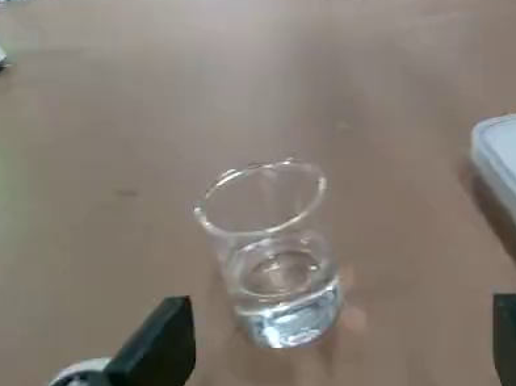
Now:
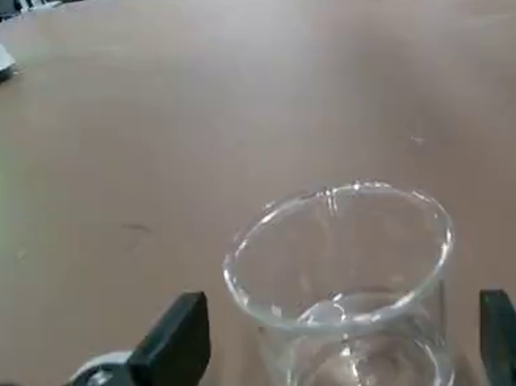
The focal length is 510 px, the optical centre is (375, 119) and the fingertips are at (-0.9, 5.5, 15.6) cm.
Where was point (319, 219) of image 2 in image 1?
[260, 183]
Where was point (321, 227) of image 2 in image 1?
[261, 188]
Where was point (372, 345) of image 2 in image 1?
[290, 264]
